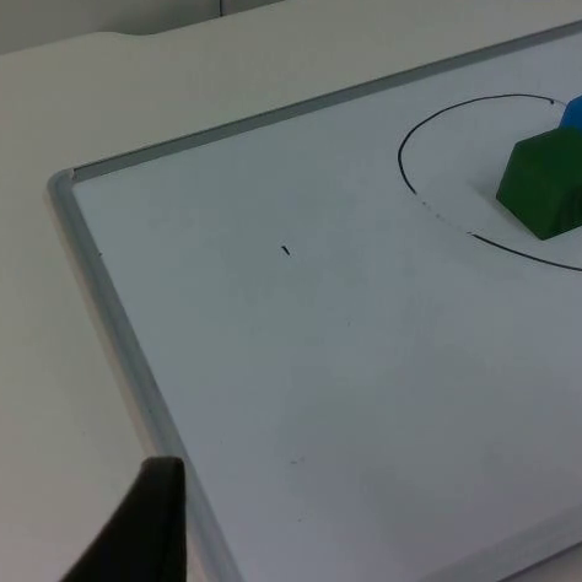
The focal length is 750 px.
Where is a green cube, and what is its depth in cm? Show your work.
Pixel: (549, 182)
Opposite edges: (543, 133), (543, 240)
Apparent span = 240 - 133 = 107 px
True span: about 7.1 cm
Distance = focal length * true span / apparent span = 750 * 7.1 / 107 = 49.8 cm
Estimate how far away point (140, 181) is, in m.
0.581
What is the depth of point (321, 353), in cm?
46.4
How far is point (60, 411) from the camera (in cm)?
44.6
